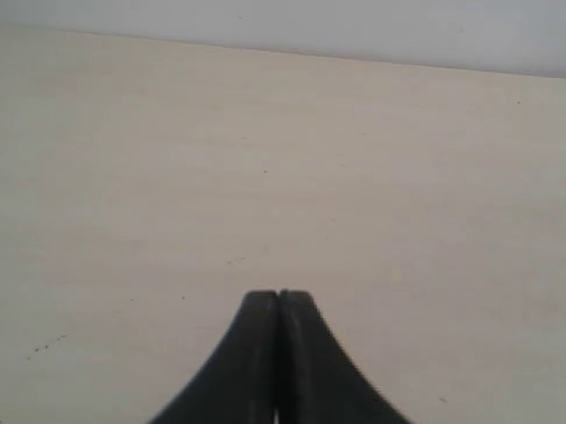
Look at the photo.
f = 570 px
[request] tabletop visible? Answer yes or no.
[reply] Yes.
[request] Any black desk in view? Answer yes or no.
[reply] No.
